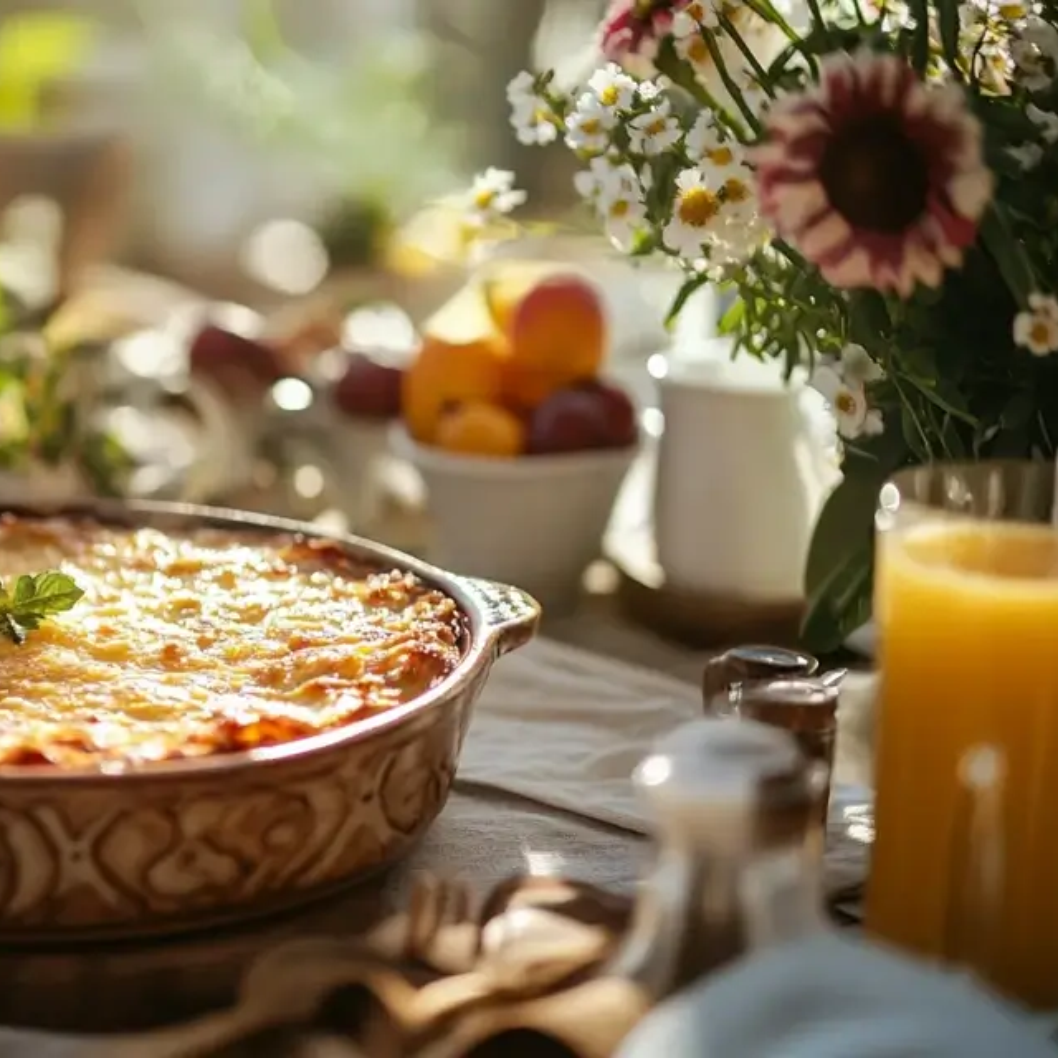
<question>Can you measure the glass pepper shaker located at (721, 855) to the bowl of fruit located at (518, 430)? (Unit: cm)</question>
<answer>41.1 cm</answer>
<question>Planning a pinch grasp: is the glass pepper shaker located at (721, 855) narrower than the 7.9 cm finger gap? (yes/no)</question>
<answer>yes</answer>
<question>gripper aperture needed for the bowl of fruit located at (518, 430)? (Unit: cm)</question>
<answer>9.9 cm</answer>
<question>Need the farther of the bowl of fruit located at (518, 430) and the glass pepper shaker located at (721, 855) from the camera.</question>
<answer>the bowl of fruit</answer>
